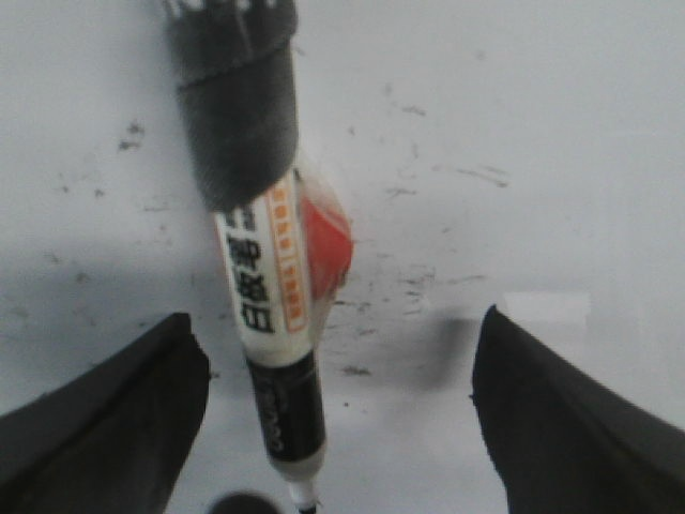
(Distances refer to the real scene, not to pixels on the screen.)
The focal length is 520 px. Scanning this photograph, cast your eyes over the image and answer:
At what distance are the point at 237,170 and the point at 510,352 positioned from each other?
0.062 meters

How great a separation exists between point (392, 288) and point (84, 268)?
0.075 metres

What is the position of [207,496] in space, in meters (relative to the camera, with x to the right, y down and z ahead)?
(-0.044, 0.085, 0.171)

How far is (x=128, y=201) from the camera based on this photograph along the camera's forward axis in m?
0.119

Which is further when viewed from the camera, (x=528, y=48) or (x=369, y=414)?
(x=369, y=414)

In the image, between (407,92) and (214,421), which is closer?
(407,92)

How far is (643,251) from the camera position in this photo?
0.408 feet

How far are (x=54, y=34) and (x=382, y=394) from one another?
11.6 centimetres

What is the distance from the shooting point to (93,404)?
0.256 feet

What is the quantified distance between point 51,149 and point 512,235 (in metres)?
0.103

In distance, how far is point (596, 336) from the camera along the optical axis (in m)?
0.137

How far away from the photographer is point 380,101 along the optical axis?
107 mm

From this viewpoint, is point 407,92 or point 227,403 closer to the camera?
point 407,92

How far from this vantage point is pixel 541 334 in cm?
13.7

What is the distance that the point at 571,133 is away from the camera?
0.110 meters

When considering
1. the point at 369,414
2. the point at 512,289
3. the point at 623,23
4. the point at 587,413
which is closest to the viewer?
the point at 587,413

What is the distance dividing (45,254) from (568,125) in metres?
0.122

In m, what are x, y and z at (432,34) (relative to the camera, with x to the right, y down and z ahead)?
(0.017, -0.038, 0.101)

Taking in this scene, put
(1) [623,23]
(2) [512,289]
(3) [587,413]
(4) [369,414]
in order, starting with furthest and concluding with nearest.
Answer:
(4) [369,414], (2) [512,289], (1) [623,23], (3) [587,413]

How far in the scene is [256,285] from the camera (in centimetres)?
9.6

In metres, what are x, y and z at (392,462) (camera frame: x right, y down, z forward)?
(0.015, 0.070, 0.162)

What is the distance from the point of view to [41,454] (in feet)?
0.211

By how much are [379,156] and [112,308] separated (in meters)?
0.078
